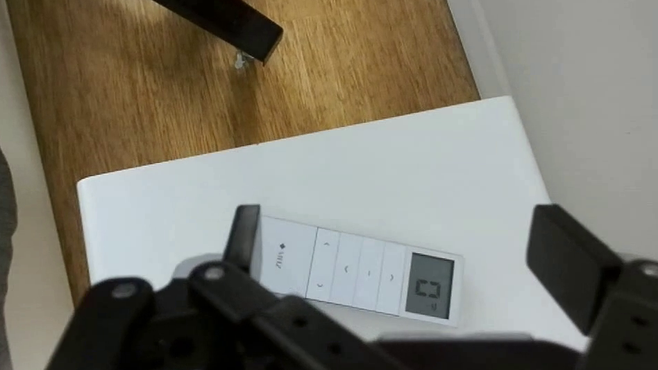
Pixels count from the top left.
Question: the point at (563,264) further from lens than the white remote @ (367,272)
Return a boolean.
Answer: false

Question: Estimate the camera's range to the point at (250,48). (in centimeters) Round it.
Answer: The camera is 88 centimeters from the point at (250,48).

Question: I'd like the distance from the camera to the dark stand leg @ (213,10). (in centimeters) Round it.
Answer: About 86 centimeters from the camera.

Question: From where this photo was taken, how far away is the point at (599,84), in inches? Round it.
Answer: Its depth is about 30 inches.

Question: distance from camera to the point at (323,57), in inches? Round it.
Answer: Approximately 40 inches.

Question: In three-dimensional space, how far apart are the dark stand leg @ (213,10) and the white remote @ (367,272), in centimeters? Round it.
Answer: It comes to 69 centimeters.

